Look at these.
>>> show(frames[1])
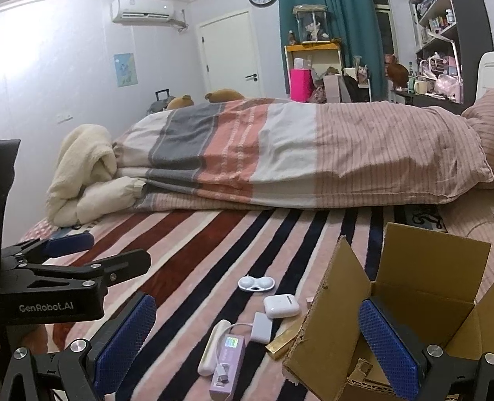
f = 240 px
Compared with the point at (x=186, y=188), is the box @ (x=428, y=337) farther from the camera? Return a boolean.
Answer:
False
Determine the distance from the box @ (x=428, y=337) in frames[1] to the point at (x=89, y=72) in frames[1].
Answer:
114.5in.
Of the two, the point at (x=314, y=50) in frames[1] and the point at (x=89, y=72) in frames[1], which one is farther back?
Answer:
The point at (x=314, y=50) in frames[1].
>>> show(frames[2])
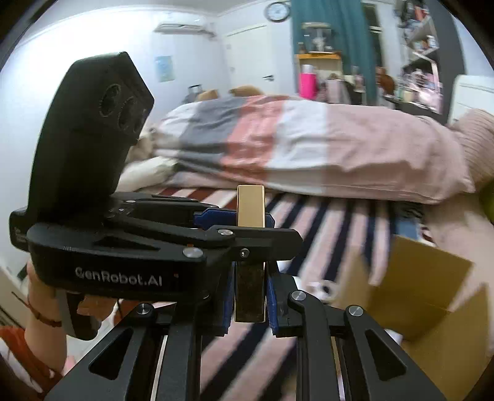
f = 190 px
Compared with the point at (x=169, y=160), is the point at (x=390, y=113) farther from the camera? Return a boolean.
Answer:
False
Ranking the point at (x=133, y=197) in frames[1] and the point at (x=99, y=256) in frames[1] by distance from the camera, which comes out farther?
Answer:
The point at (x=133, y=197) in frames[1].
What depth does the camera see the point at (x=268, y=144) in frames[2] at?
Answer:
21.4in.
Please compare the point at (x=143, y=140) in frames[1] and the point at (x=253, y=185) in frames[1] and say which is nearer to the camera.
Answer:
The point at (x=253, y=185) in frames[1].
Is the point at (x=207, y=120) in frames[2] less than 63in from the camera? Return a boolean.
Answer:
True
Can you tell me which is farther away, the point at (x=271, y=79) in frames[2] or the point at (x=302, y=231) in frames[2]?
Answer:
The point at (x=271, y=79) in frames[2].
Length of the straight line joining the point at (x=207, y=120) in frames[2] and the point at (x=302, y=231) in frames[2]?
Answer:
20.7in.
